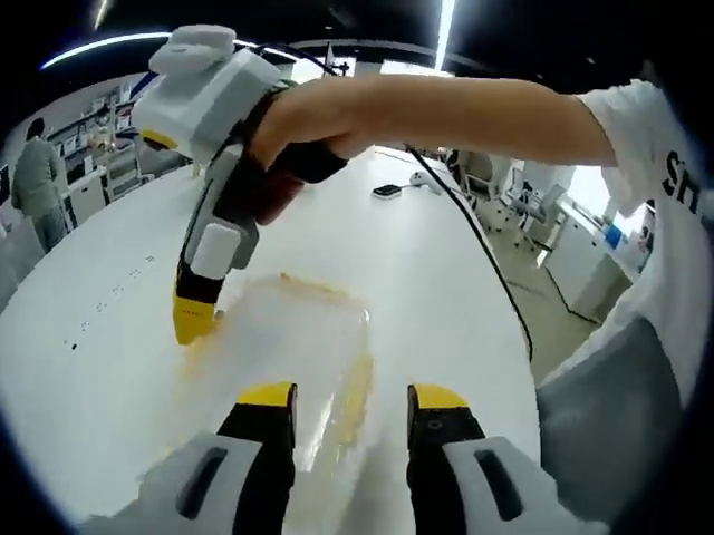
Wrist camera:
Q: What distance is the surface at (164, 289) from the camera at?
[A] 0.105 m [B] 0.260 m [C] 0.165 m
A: B
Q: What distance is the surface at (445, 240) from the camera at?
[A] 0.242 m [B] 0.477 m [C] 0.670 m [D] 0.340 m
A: B
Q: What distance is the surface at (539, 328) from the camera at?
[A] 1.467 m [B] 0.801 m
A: A
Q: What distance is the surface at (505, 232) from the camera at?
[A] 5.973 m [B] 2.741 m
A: B
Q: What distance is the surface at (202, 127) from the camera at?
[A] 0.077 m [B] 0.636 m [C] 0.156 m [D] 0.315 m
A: A
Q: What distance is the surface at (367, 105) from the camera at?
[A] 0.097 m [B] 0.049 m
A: A
